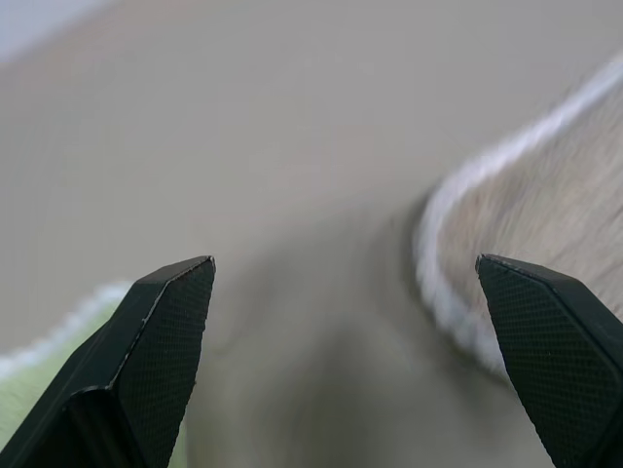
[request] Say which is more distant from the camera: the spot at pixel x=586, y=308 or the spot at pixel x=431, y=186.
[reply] the spot at pixel x=431, y=186
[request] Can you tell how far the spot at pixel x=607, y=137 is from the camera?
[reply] 14.8 centimetres
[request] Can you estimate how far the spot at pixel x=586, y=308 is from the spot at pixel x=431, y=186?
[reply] 10.0 centimetres
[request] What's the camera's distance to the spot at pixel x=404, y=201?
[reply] 16.4 centimetres
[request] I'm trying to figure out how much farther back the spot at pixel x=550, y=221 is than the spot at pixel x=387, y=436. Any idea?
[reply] 2.5 centimetres
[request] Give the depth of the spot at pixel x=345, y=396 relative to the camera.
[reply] 12.7 centimetres
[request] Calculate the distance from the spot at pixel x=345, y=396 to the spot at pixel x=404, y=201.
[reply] 8.2 centimetres
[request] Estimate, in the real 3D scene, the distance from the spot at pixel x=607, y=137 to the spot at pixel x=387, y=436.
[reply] 14.0 centimetres
